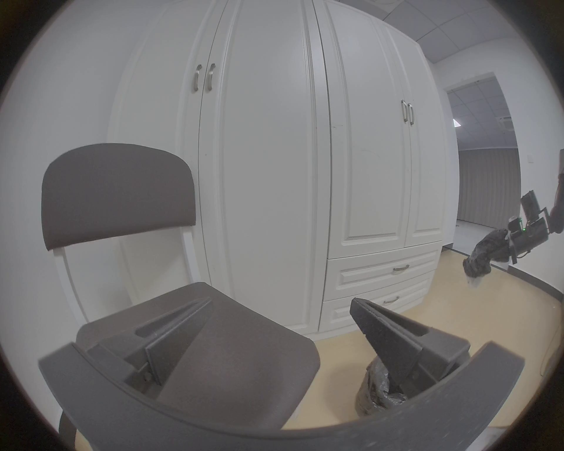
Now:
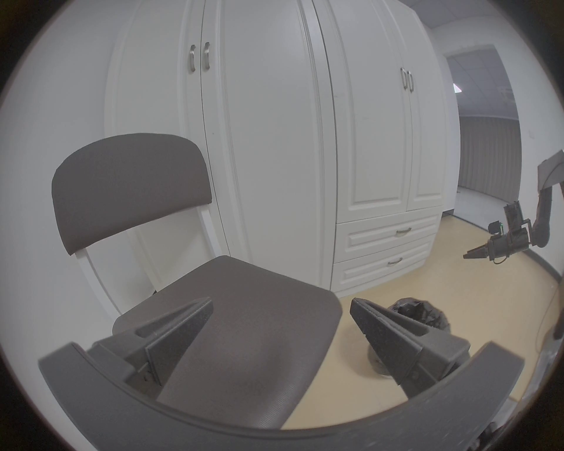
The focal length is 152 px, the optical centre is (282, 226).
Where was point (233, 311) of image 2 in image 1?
[194, 346]
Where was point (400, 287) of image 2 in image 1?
hidden
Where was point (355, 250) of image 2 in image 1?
[347, 288]
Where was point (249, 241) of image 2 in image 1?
[232, 270]
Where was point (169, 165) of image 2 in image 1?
[155, 180]
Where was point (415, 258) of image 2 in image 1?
[413, 296]
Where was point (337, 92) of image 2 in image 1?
[335, 122]
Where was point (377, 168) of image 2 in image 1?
[373, 202]
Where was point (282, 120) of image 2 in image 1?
[276, 147]
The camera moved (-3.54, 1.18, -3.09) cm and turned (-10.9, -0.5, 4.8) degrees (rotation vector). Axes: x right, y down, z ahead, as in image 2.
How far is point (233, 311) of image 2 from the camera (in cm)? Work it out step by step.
Same point in image 1: (194, 346)
Lens distortion: too large to triangulate
Estimated depth ≈ 24.7 cm
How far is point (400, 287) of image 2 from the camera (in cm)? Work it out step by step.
Same point in image 1: hidden, so can't triangulate
Estimated depth ≈ 71.6 cm
